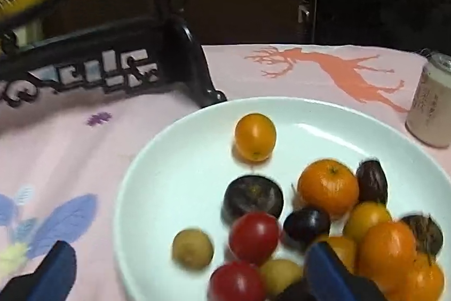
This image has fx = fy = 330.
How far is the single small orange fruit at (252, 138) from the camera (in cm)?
27.5
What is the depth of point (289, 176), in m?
0.26
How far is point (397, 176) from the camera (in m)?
0.24
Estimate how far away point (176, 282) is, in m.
0.18
